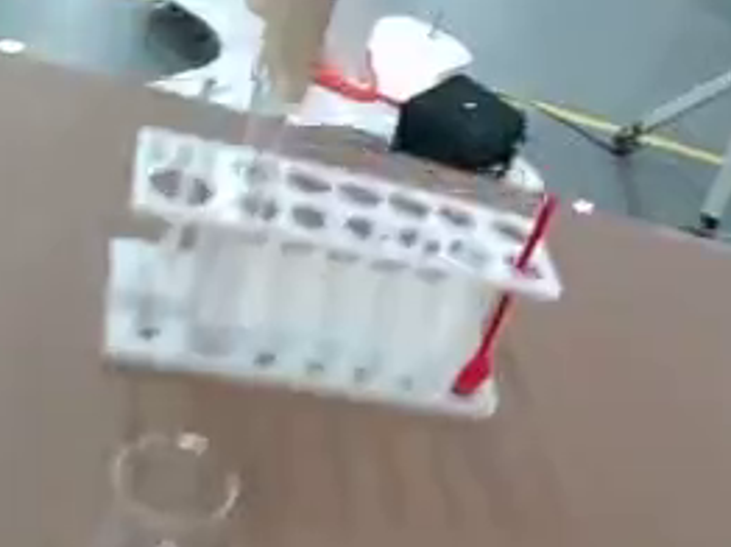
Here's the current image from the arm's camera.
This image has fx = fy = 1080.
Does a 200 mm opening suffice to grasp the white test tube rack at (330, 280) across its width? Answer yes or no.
Yes.
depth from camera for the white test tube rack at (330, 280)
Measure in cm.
56.8 cm.
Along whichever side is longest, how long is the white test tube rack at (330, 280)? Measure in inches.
8.5 in.
